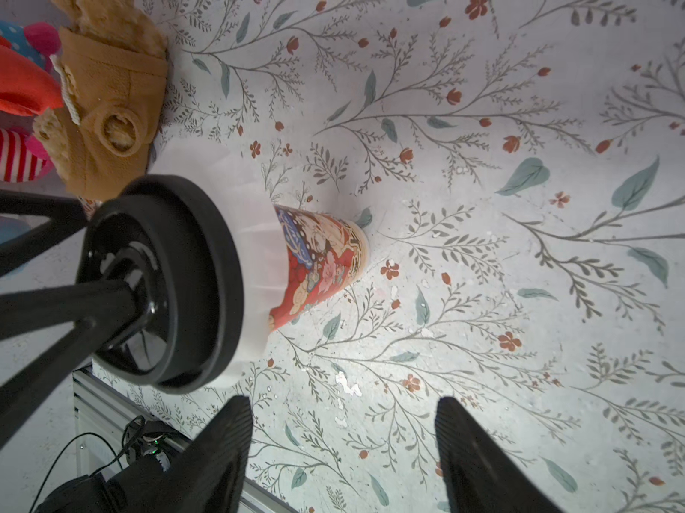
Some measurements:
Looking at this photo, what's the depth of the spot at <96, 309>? 11.0 cm
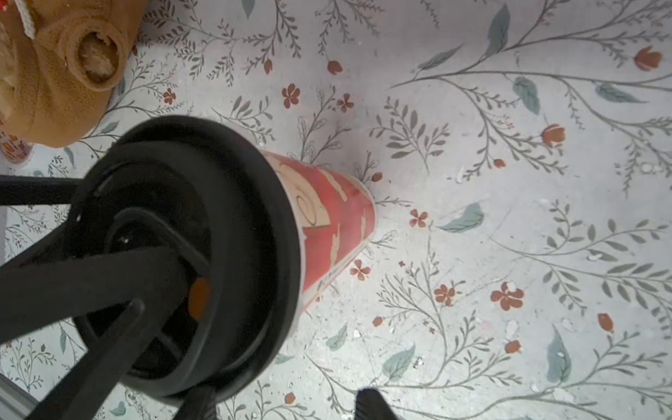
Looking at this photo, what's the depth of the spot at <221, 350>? 10.1 cm
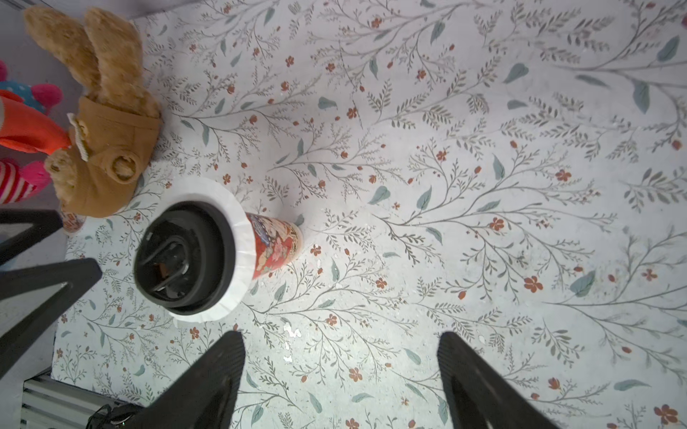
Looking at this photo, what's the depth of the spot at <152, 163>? 46.7 cm
